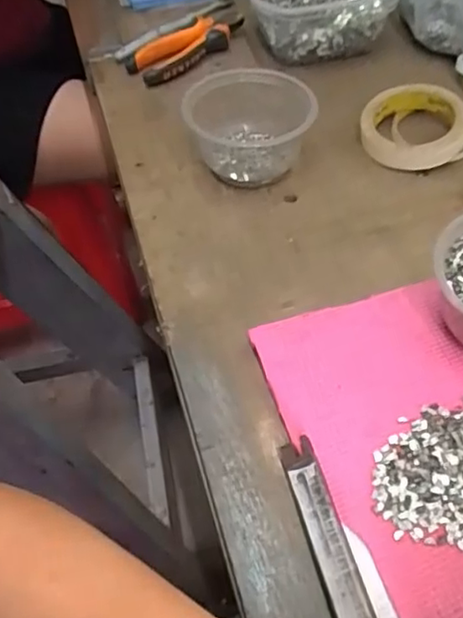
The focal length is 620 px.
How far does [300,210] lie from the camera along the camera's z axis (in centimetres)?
54.5

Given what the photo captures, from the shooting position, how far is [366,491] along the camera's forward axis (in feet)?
1.24

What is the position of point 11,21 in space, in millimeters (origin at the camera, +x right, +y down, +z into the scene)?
(-291, -382, 838)

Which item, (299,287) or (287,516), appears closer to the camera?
(287,516)

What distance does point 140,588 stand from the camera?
0.32 meters

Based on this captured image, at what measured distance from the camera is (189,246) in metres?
0.53

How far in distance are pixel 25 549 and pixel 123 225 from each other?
1.23m

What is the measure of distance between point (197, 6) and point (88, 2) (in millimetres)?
127

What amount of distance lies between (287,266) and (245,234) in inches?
1.96

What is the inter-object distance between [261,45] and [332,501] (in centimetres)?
54.7

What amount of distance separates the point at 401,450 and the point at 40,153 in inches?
28.26

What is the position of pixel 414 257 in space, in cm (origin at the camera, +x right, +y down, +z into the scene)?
(15.0, -4.3, 49.9)

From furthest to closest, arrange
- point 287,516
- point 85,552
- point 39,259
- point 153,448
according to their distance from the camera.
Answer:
point 153,448
point 39,259
point 287,516
point 85,552

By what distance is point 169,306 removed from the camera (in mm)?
487

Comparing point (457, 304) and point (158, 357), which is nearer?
point (457, 304)

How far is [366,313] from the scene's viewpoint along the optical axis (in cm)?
46.2

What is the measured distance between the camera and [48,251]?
84.0 centimetres

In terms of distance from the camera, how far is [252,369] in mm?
444

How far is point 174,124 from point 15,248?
32.4 centimetres

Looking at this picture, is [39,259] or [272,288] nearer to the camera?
[272,288]

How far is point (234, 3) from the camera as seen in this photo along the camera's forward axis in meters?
0.73

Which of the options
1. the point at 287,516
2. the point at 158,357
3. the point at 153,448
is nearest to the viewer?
the point at 287,516

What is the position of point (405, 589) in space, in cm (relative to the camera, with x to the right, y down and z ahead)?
(9.7, 15.6, 34.6)
